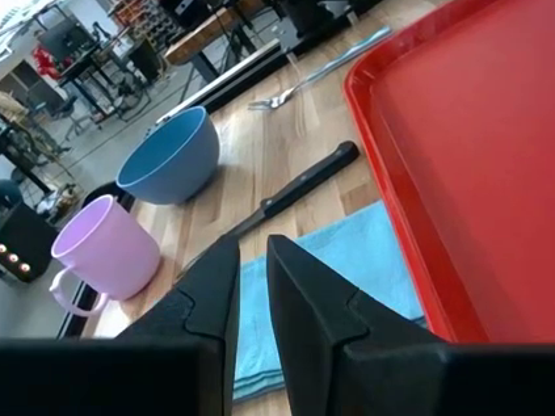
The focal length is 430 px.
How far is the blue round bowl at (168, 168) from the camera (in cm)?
52.5
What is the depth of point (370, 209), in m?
0.319
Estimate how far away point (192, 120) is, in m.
0.577
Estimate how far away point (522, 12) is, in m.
0.385
